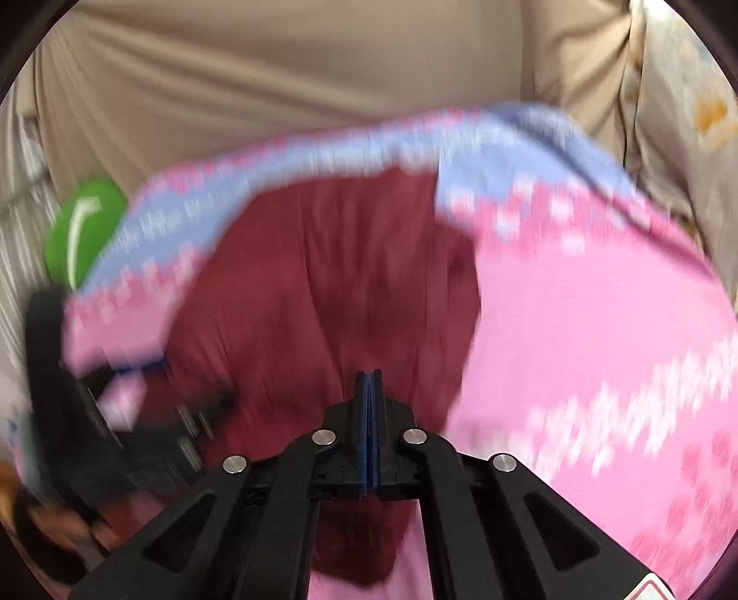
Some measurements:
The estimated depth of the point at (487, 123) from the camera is 42.9 cm.
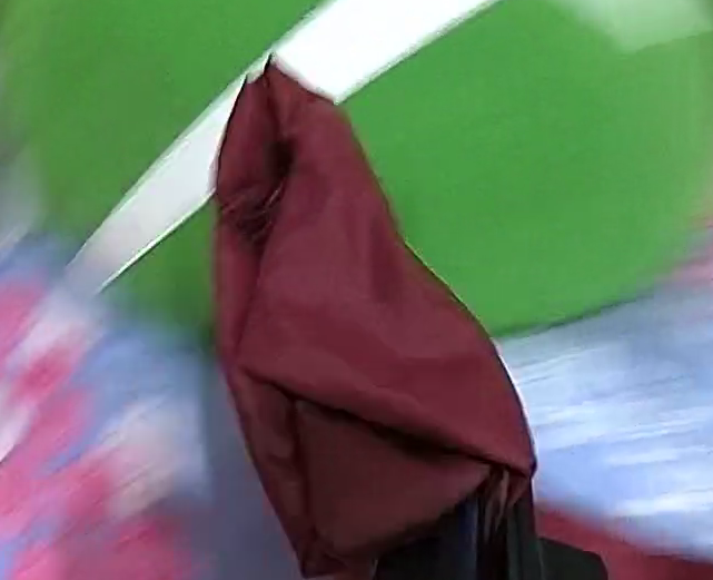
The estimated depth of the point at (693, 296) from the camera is 29.5 cm.
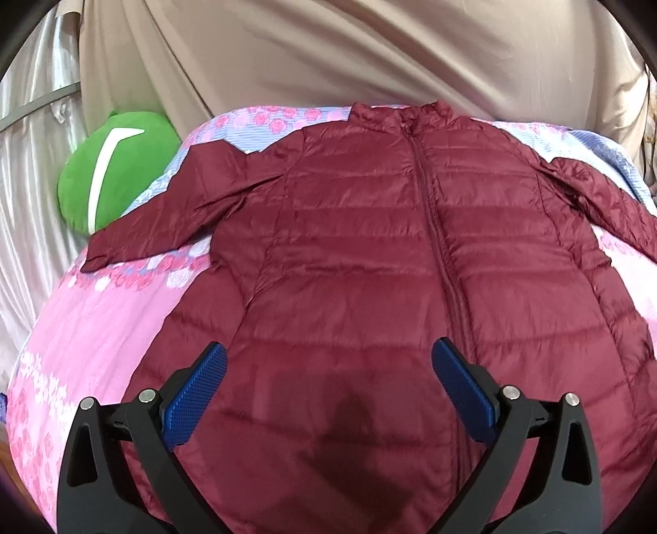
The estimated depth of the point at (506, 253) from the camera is 20.3 cm.
